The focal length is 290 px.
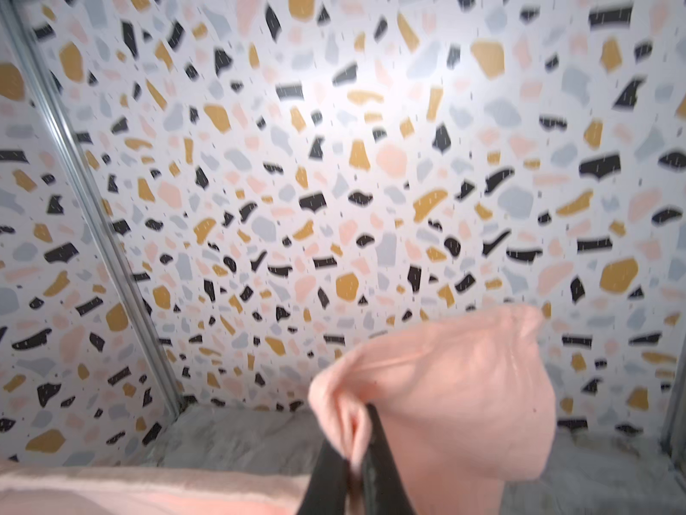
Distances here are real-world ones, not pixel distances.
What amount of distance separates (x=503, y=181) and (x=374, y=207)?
0.231 meters

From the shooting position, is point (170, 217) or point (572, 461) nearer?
point (572, 461)

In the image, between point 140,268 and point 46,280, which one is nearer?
point 46,280

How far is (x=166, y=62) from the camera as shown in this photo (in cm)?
56.7

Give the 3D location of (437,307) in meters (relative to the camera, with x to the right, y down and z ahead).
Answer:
(0.198, 0.098, 0.599)

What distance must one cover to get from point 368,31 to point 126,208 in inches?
25.26

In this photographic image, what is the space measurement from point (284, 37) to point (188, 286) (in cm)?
56.4

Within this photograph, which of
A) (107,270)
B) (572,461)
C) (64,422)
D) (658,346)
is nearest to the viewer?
(658,346)

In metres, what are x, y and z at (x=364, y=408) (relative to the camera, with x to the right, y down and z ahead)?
(0.007, 0.043, 0.089)

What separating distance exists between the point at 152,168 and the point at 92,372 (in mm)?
468

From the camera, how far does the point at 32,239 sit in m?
0.613

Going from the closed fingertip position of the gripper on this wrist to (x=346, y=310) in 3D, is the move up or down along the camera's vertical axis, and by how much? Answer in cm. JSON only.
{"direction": "down", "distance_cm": 6.3}

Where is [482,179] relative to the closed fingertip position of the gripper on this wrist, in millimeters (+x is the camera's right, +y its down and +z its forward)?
(244, -178, 404)

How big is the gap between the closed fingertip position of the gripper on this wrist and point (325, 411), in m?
0.014

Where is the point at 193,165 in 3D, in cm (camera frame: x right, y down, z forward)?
(-31.7, -18.3, 62.6)

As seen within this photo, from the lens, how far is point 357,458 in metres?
0.073

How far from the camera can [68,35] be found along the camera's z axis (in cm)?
58.8

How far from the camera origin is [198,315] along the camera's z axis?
764 millimetres

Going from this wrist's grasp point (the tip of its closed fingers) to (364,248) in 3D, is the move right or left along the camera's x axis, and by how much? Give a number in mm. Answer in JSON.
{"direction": "right", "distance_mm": 43}

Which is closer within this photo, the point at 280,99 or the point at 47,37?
the point at 280,99

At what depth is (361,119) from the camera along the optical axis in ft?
1.703

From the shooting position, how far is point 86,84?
61.5cm

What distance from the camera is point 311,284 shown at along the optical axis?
2.150ft

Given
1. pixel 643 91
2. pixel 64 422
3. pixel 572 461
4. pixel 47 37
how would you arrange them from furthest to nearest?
pixel 64 422, pixel 47 37, pixel 572 461, pixel 643 91

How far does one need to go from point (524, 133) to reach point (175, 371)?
3.297 ft

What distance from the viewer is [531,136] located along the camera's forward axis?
0.459m

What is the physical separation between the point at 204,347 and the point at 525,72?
898 mm
